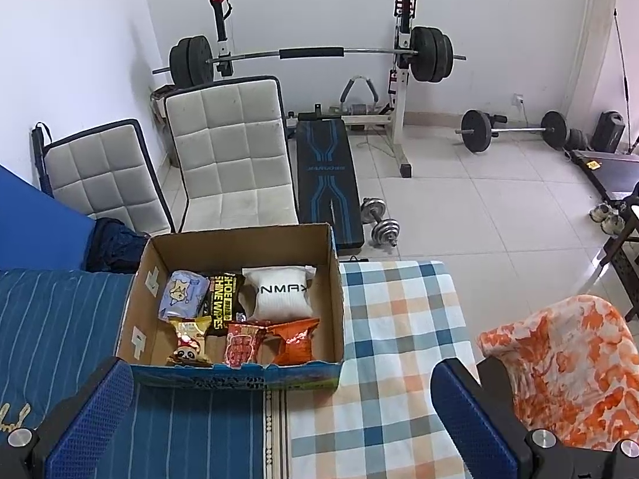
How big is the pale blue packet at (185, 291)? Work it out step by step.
Actual span ≈ 8.6 cm
Edge pixels: (176, 318), (192, 272)
Apparent span = √((192 - 176)² + (318 - 272)²) = 49 px
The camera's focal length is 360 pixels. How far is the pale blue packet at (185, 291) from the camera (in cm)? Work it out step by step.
Depth = focal length × actual span / apparent span = 360 × 8.6 / 49 = 63.2 cm
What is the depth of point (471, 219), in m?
1.679
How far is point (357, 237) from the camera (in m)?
1.520
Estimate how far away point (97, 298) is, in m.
0.669
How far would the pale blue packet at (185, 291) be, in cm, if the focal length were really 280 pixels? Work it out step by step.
Depth = focal length × actual span / apparent span = 280 × 8.6 / 49 = 49.1 cm
